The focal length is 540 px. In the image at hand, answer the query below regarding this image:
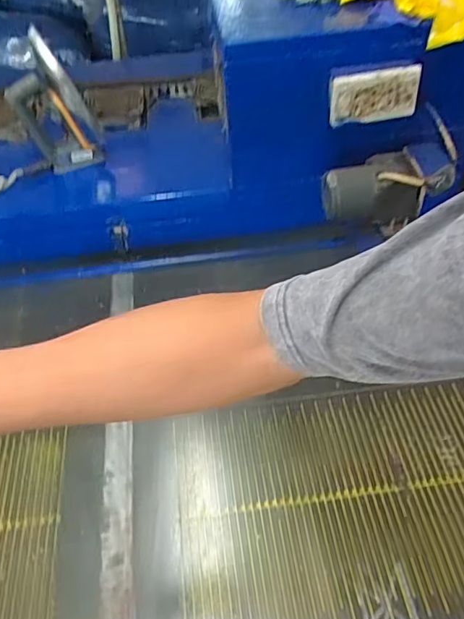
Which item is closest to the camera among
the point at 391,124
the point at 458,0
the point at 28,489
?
the point at 28,489

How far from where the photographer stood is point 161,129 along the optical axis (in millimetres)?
1110

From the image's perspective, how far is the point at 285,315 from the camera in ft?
1.248

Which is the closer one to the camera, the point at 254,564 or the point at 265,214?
the point at 254,564

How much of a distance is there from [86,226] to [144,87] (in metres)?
0.393

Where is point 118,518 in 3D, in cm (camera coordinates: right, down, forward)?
(-13.9, 25.7, 66.1)

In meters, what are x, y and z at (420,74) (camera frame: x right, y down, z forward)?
(0.279, -0.346, 0.798)

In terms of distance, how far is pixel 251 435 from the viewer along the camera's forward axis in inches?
28.04

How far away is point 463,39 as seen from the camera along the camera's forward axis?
0.805 metres

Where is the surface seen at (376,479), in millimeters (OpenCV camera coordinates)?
(183, 215, 680)

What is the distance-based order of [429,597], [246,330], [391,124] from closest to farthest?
[246,330], [429,597], [391,124]

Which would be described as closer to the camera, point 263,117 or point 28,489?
point 28,489

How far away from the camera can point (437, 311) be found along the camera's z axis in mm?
314

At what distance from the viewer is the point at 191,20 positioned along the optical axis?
2515 mm

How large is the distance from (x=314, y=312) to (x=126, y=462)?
0.430 meters

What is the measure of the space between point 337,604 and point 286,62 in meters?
0.715

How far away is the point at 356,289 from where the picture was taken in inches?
13.45

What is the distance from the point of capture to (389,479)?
0.680 m

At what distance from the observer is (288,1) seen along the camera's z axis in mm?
884

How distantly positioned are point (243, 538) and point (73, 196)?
0.628 metres

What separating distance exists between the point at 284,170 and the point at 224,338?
60.3 centimetres

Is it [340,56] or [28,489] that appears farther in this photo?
[340,56]

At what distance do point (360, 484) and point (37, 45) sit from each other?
786mm
